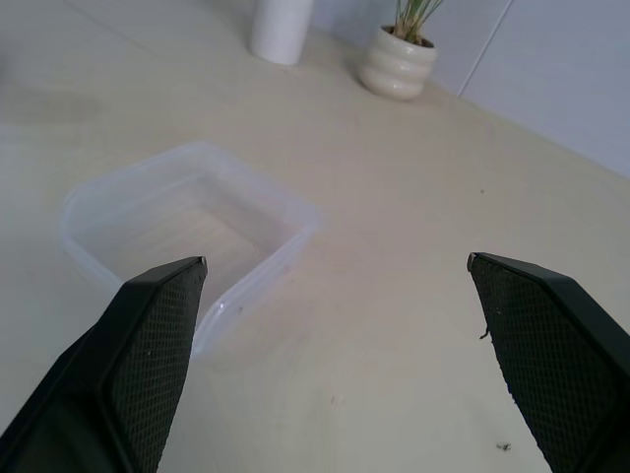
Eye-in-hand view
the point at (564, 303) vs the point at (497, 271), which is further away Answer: the point at (497, 271)
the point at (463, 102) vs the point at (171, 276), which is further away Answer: the point at (463, 102)
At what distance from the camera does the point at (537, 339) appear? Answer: Its depth is about 7.4cm.
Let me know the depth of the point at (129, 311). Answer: The point at (129, 311) sits about 6.7cm away.
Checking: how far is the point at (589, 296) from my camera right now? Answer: Roughly 7.2cm.
